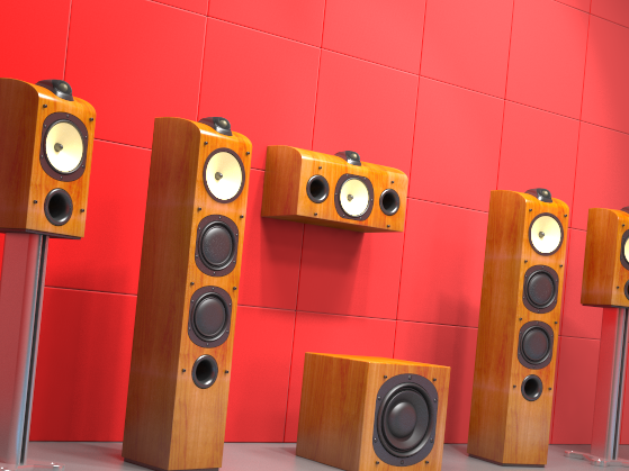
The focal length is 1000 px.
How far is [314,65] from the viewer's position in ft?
12.5

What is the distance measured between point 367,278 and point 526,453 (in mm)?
897

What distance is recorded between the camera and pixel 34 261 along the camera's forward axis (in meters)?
2.62

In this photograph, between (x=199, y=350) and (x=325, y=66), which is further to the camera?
(x=325, y=66)

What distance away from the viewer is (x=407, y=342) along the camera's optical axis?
4076 millimetres

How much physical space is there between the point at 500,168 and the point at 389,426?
1.58 metres

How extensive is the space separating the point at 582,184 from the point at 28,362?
296 centimetres

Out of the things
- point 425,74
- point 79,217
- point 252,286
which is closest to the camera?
point 79,217

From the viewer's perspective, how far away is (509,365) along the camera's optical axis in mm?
3712

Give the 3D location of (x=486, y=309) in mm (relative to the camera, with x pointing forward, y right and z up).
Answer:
(3880, 664, -288)

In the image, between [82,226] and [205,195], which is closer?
[82,226]

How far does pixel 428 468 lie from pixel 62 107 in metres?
1.67

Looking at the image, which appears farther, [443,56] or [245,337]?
[443,56]

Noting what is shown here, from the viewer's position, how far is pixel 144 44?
3387mm

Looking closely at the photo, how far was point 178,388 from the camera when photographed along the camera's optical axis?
111 inches

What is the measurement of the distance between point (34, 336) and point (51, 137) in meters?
0.53

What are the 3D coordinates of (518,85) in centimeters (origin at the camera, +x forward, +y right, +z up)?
(446, 89, 65)

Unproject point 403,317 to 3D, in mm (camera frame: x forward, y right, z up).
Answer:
(4064, 360, -335)

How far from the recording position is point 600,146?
4791 millimetres

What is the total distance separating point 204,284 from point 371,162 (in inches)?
51.0

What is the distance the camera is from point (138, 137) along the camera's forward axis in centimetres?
337

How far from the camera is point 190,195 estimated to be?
2.86 m

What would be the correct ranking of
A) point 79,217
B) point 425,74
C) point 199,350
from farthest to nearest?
point 425,74, point 199,350, point 79,217
